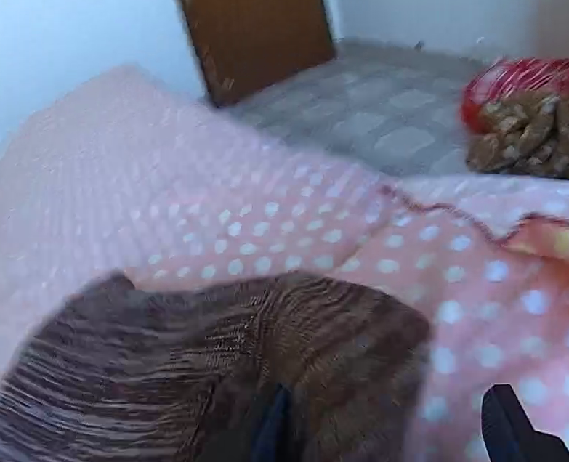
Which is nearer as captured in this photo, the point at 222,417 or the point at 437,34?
the point at 222,417

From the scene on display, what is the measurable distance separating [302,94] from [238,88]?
437 mm

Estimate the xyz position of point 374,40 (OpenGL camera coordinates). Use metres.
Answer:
(0.474, 1.123, -2.407)

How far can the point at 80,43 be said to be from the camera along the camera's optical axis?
6.642 feet

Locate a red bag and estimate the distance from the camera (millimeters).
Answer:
(532, 74), 1260 millimeters

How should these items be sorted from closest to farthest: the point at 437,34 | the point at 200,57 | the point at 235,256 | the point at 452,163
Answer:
the point at 235,256, the point at 452,163, the point at 437,34, the point at 200,57

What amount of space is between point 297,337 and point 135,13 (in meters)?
2.44

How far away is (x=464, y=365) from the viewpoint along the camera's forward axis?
0.15 meters

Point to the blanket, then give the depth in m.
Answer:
[562,302], 0.147 m

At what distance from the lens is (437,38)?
78.28 inches

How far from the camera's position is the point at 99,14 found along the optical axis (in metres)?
2.01

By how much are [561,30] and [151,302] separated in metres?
1.77

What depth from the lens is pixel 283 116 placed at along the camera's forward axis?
2.09 m

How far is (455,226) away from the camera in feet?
0.69

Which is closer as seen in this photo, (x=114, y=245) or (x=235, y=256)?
(x=235, y=256)

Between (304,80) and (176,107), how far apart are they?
1.94 metres

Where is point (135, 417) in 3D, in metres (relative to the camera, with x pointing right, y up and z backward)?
(-0.058, -0.066, -0.150)

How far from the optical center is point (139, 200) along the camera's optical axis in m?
0.41

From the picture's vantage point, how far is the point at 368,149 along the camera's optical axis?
1580 mm
